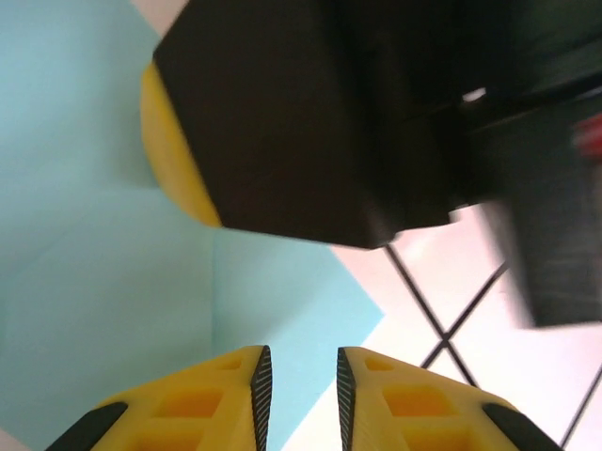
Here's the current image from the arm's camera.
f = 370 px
The distance from the paper at (103, 282) to the point at (392, 411) is 8 centimetres.
The distance from the point at (87, 38) to the point at (84, 227) is 5 centimetres.
The distance from the point at (72, 271) to the point at (13, 335) is 2 centimetres.
The distance from the point at (459, 152) to the point at (74, 67) is 10 centimetres.
